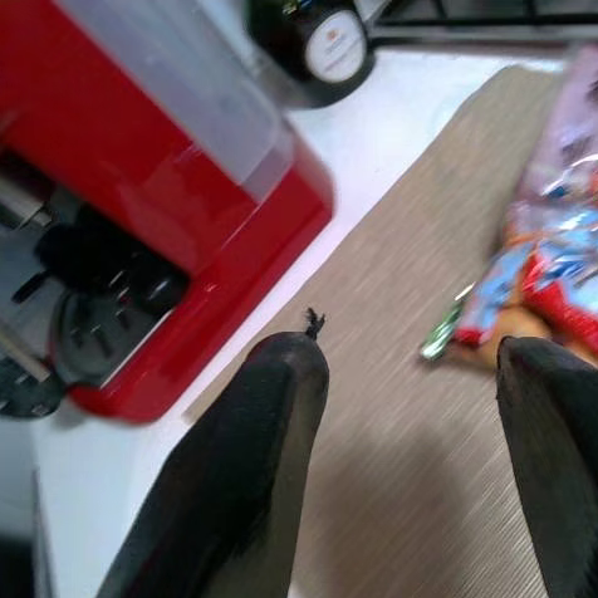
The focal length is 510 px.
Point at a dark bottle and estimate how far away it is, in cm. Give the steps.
Pixel: (315, 38)
Edges: (268, 52), (372, 52)
Size in pixels = 372 - 268 = 104 px
Physical size ≈ 9.2 cm
Distance = focal length * physical size / size in pixels = 510 * 9.2 / 104 = 45.1 cm
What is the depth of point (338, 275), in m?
0.35
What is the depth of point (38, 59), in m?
0.23
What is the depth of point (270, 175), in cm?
32.3
